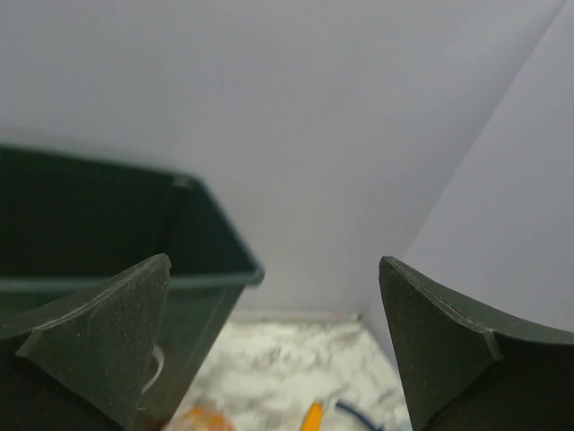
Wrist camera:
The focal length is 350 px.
### Of the point at x=223, y=119 and the point at x=542, y=63, which sits deeper in the scene?
the point at x=542, y=63

### Depth-wise, the point at x=57, y=182 or the point at x=496, y=228: which comes first?
the point at x=57, y=182

### depth check: the point at x=358, y=396 vs the point at x=33, y=246, which is farther
the point at x=358, y=396

### What's the depth of the point at x=89, y=130 in this frame? [mm]
532 mm

### How far do you reckon the point at x=496, y=228 is from the point at x=89, y=130? [mm]
825 mm

